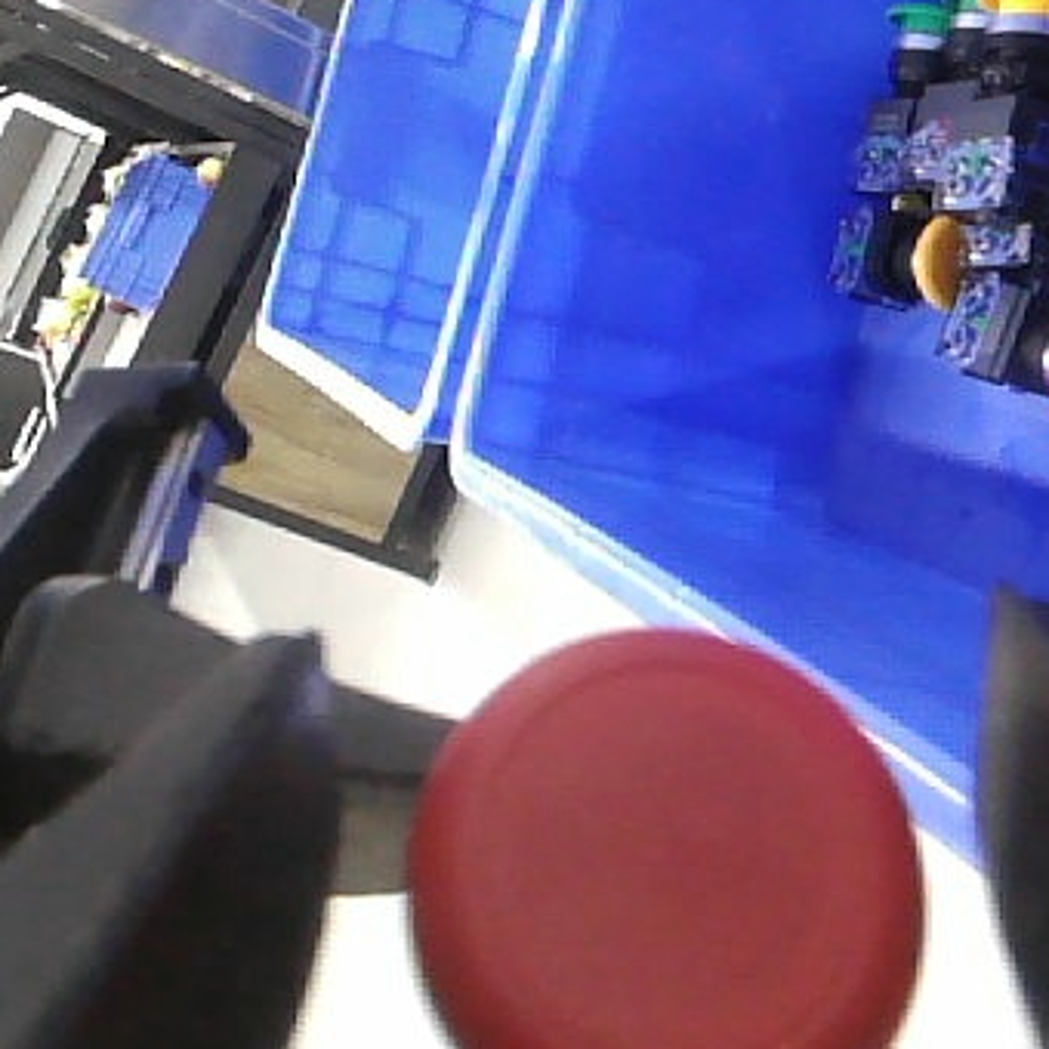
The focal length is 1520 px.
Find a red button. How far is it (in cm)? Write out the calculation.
Location: (664, 865)
Edge pixels: (411, 860), (917, 860)
Size in pixels = 917 - 411 = 506 px
Actual size ≈ 3.6 cm
Distance = focal length × actual size / size in pixels = 1520 × 3.6 / 506 = 10.8 cm
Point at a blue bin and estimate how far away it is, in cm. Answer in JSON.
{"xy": [408, 171], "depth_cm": 99.7}
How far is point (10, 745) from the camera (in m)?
0.161
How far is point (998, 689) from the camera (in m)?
0.113
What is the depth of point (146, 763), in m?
0.092
